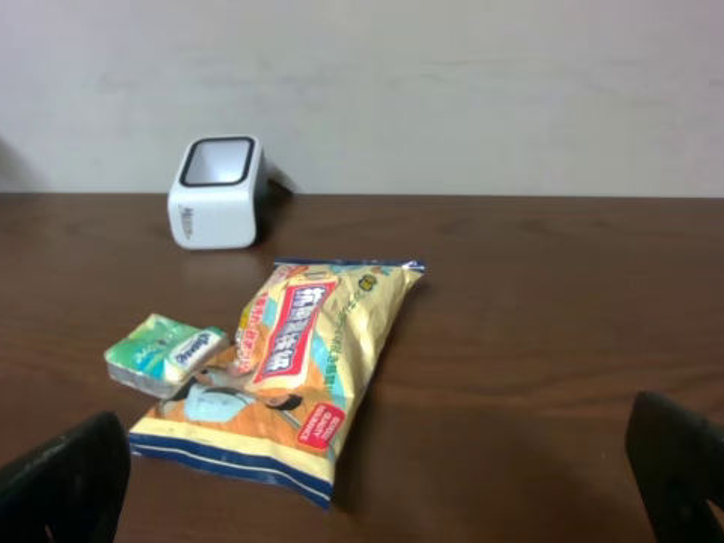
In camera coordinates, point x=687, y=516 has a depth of 81 mm.
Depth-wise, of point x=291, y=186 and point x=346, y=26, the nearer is point x=346, y=26.
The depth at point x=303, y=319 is 317 mm.
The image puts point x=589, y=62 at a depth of 487 mm.
